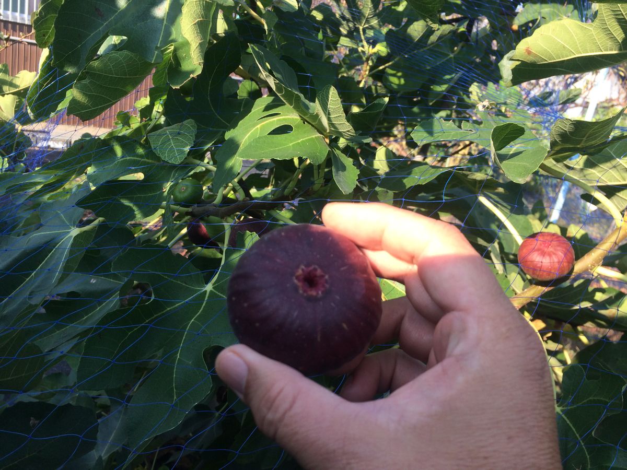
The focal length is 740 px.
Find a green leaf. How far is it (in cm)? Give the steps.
Pixel: (160, 339)
Edge pixels: (128, 444), (187, 260)
Span in pixels = sqrt((187 - 128)^2 + (444 - 260)^2) = 193 px
Physical span ≈ 10.7 cm
Depth = focal length * physical span / span in pixels = 740 * 10.7 / 193 = 41.0 cm
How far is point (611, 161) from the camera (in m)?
0.486
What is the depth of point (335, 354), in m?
0.344
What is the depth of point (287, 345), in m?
0.338
